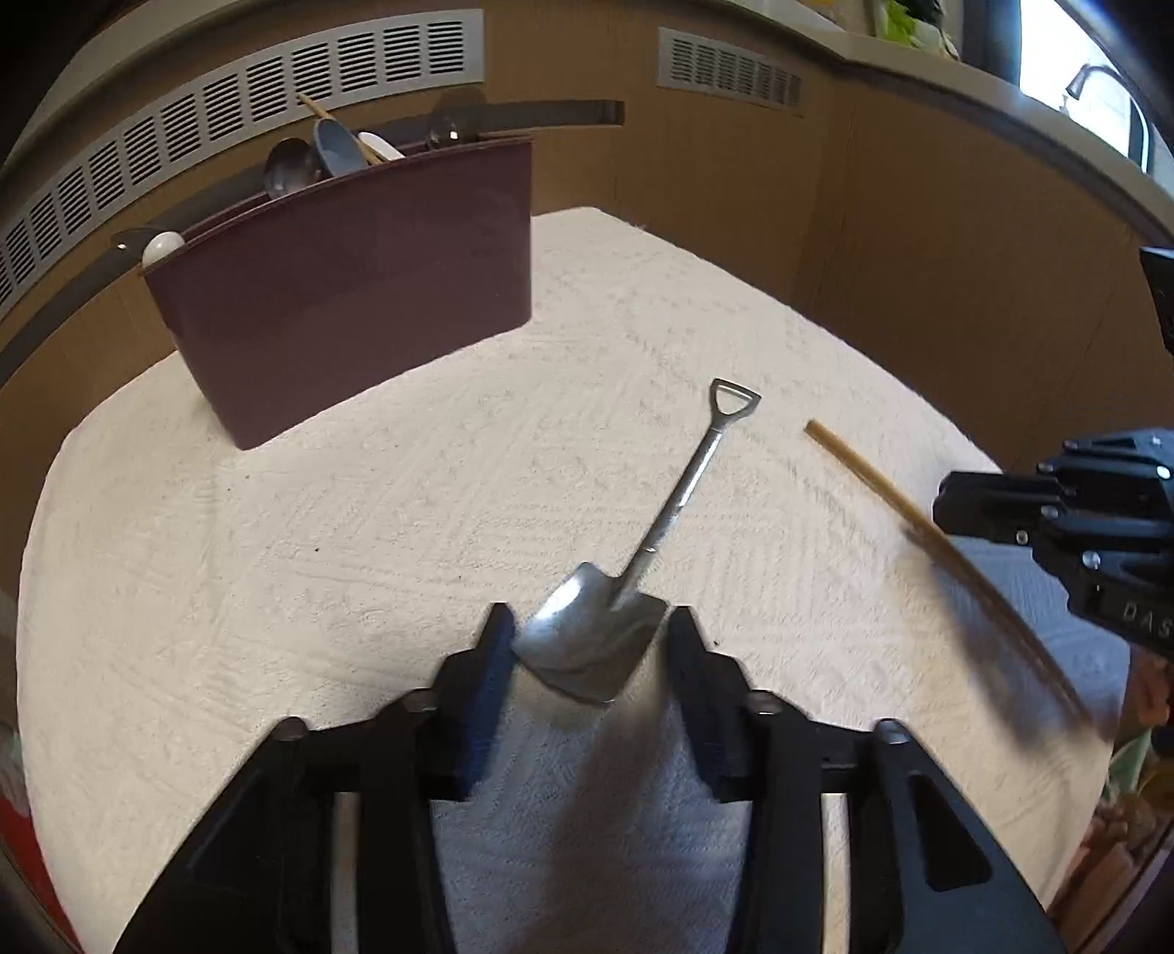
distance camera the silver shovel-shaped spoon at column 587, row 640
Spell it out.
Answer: Twelve centimetres.
